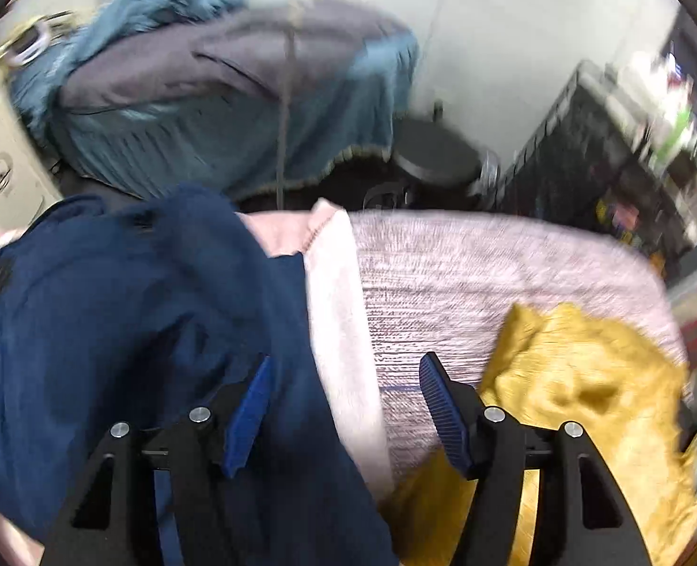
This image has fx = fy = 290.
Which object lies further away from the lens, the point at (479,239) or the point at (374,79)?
The point at (374,79)
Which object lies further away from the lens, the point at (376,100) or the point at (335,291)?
The point at (376,100)
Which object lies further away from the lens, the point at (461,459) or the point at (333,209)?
The point at (333,209)
